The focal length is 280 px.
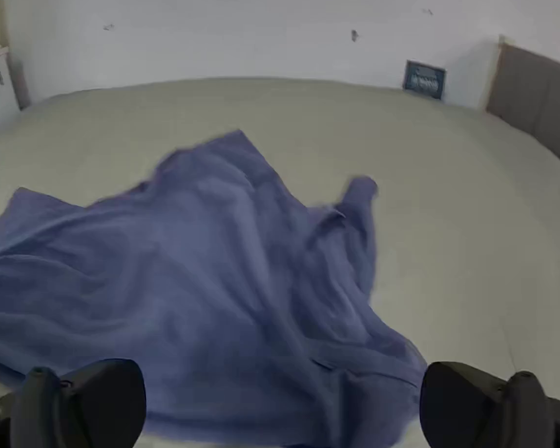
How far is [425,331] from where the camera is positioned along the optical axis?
244 millimetres

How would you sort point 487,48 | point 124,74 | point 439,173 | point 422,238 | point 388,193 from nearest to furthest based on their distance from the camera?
1. point 422,238
2. point 388,193
3. point 439,173
4. point 487,48
5. point 124,74

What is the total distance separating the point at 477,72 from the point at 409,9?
1.245ft

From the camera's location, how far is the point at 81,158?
49.9cm

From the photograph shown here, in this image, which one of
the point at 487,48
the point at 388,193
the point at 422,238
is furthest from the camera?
the point at 487,48

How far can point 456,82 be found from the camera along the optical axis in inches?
34.10

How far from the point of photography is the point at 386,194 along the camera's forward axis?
42.0 cm

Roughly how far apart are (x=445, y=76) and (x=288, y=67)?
24.31 inches

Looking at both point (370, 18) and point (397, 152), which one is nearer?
point (397, 152)

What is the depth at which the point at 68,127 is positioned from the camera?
677 millimetres

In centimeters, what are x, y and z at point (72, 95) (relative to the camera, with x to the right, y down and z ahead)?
(-98.2, -61.4, 98.4)

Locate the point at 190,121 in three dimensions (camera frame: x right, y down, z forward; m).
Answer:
(-0.226, -0.257, 0.645)

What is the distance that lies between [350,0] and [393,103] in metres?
0.41

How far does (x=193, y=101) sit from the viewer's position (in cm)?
80.2

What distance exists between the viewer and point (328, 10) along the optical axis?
0.78 metres

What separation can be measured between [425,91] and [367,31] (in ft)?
1.06

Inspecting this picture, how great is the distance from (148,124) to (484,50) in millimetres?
1225

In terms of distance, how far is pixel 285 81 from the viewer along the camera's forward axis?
95.3 centimetres

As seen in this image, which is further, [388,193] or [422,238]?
[388,193]

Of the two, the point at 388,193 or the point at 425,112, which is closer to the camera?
the point at 388,193

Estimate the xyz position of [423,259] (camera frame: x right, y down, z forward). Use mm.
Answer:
(180, 44, 317)

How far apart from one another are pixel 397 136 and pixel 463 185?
0.728 feet

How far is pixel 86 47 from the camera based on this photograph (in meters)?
0.85
